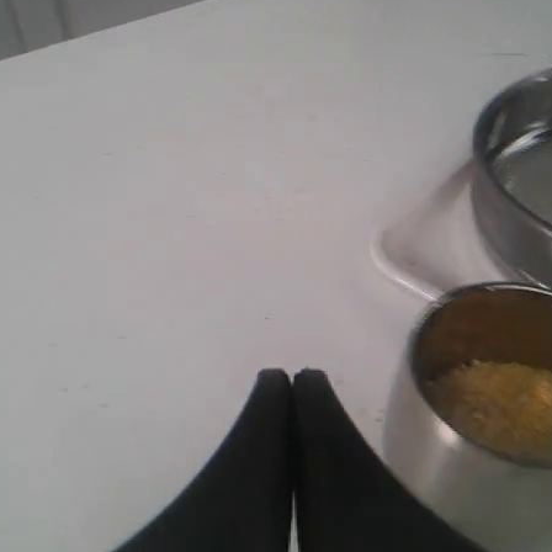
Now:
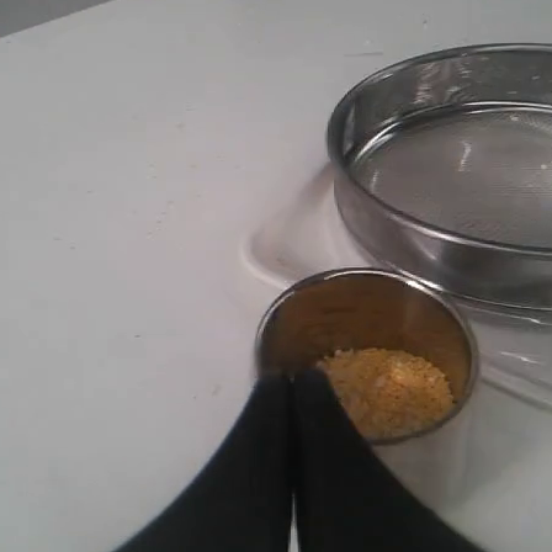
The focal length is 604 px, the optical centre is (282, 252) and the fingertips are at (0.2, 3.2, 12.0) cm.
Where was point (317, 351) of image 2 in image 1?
[453, 358]
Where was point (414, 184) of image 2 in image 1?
out of view
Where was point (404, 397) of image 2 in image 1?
[549, 418]
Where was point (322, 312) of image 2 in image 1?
[469, 323]
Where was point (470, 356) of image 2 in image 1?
out of view
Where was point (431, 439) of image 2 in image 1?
out of view
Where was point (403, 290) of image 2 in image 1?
out of view
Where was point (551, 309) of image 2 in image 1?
out of view
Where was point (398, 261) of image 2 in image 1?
[539, 275]
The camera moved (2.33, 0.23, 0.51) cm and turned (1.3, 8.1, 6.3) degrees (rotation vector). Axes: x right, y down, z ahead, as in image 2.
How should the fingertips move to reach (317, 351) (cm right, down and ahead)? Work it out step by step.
In image 1: (453, 358)
Lens distortion: small
Without the rotation = (453, 358) rotated by (-1.3, -8.1, -6.3) degrees = (375, 354)
Shift in x = 375 - 317 = 58 px
Pixels from centre = 375 - 282 = 93 px
Depth = (focal length * move right - pixels from centre * move ahead) / shift = (604 * 2.33 - 93 * 0.51) / 58 = (1407.32 - 47.43) / 58 = 1359.89 / 58 = 23.4 cm
Right of the camera = (x - centre x) * depth / focal length = (317 - 282) * 23.4 / 604 = 1.4 cm
Down from the camera = (y - centre y) * depth / focal length = (351 - 252) * 23.4 / 604 = 3.8 cm
From the fingertips = (right, down, depth) - fingertips = (1.4, 3.8, 23.4) - (0.2, 3.2, 12.0) = (1.2, 0.6, 11.4) cm
Would the fingertips close on that exact spot? no
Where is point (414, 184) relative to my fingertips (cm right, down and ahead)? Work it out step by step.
In image 1: out of view, so can't triangulate
Depth: about 36.1 cm
Right of the camera = (x - centre x) * depth / focal length = (414 - 282) * 36.1 / 604 = 7.9 cm
Down from the camera = (y - centre y) * depth / focal length = (184 - 252) * 36.1 / 604 = -4.1 cm
From the fingertips = (right, down, depth) - fingertips = (7.9, -4.1, 36.1) - (0.2, 3.2, 12.0) = (7.7, -7.3, 24.1) cm
Would the fingertips close on that exact spot? no
